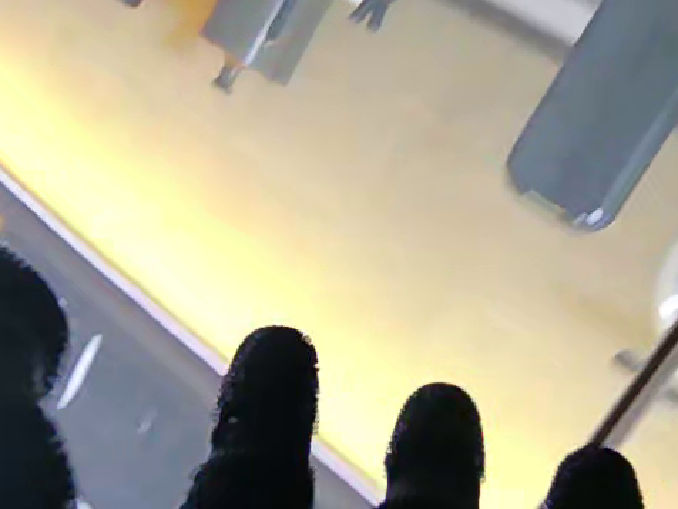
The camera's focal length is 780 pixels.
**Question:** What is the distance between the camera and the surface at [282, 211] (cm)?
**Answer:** 62.1

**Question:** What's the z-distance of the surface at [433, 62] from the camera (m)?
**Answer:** 0.563

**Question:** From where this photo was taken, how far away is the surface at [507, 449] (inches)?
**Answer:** 21.0

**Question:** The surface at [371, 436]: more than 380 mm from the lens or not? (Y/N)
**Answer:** Y.

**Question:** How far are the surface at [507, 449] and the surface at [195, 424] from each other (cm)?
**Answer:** 26.8

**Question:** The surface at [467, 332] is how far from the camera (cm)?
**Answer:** 54.5

